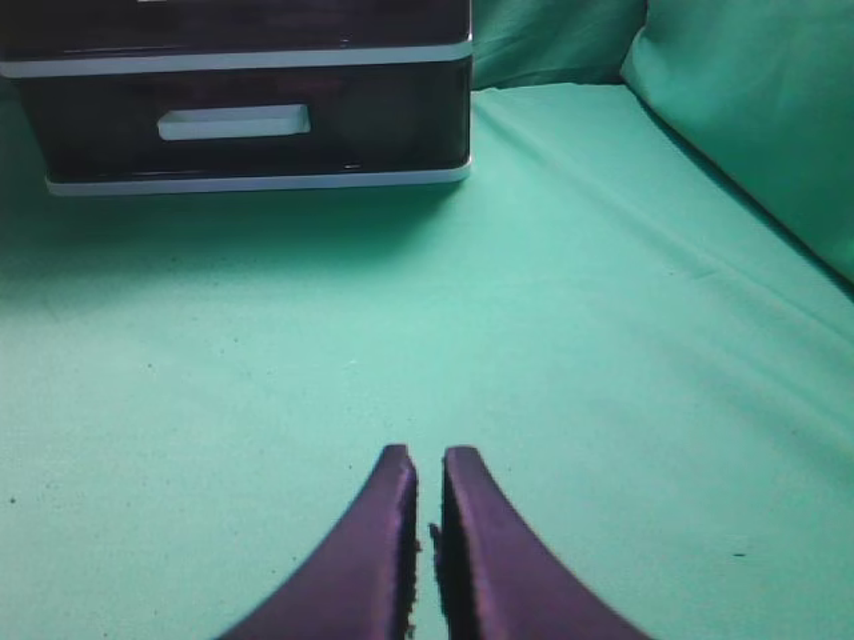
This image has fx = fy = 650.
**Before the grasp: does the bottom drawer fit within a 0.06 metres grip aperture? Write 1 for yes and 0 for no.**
0

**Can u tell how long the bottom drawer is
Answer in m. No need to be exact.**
0.31

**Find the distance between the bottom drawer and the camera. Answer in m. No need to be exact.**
0.44

